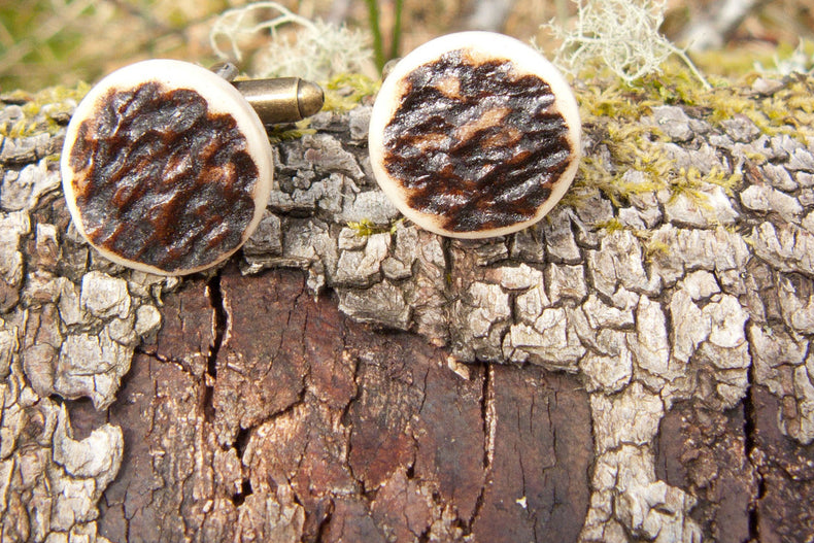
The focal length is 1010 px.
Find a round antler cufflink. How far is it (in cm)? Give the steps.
Pixel: (174, 163)
Edges: (73, 223), (314, 86)
Apparent size = sqrt((314 - 73)^2 + (223 - 86)^2) = 277 px
True size ≈ 2.5 cm
Depth = focal length * true size / apparent size = 1010 * 2.5 / 277 = 9.1 cm
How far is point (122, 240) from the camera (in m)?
0.09
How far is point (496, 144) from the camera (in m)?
0.09
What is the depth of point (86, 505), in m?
0.08
